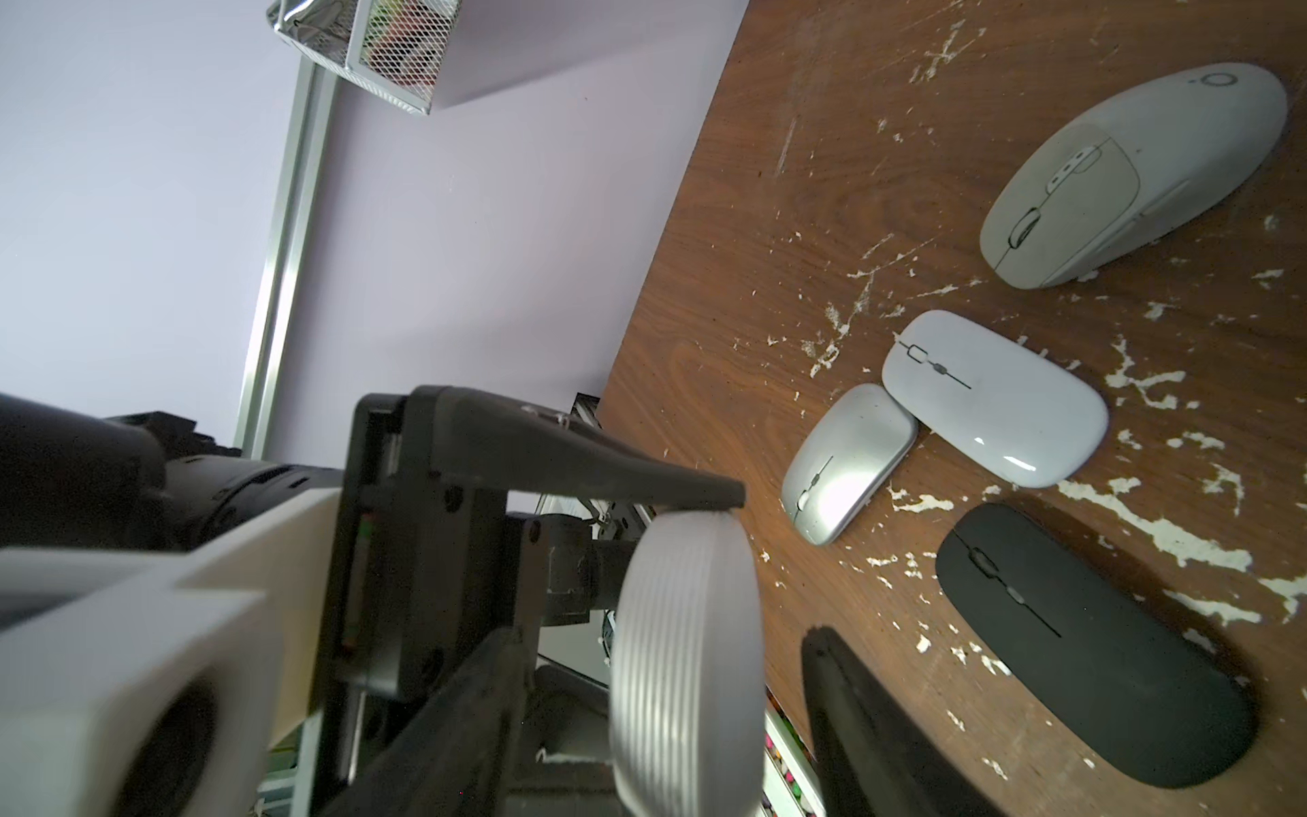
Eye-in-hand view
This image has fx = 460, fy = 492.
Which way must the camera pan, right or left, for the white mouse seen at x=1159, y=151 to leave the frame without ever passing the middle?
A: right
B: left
B
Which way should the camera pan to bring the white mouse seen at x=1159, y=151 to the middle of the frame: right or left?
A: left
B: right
B
